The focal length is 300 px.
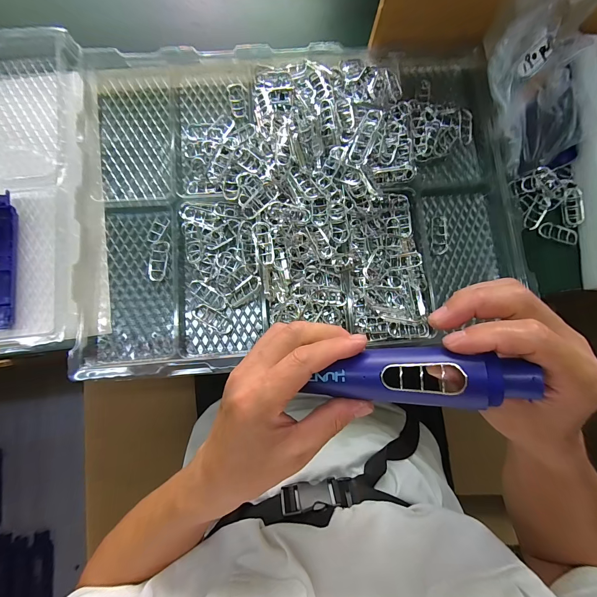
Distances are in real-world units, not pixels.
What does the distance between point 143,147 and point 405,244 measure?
0.379 m

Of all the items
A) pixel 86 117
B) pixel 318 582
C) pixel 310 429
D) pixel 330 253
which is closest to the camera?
pixel 310 429

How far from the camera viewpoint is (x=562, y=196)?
412mm

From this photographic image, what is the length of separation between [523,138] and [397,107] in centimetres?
17.2

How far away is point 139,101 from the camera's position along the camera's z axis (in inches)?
16.67

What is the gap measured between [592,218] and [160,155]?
1.910ft

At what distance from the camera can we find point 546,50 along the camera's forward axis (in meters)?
0.389

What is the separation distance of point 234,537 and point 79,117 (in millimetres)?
523

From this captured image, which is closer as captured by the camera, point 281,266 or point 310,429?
point 310,429

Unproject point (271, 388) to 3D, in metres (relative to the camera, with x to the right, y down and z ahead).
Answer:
(-0.017, 0.057, 0.191)

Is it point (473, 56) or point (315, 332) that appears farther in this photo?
point (473, 56)

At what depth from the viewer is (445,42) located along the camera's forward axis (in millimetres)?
439

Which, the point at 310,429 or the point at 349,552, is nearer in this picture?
the point at 310,429

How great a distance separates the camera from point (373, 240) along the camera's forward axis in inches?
15.41

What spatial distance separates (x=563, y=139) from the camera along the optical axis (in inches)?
16.13

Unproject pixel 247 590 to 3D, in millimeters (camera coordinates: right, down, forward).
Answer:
(-40, 230, 238)

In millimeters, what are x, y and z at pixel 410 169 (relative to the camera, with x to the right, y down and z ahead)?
(144, -166, 388)

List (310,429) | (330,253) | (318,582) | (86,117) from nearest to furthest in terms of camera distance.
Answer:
(310,429), (318,582), (330,253), (86,117)

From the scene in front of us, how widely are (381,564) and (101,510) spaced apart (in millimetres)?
451

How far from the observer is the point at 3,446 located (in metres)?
0.651

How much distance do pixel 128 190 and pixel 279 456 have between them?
0.386 meters

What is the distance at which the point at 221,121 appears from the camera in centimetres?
42.4

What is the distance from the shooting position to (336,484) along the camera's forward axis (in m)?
0.319
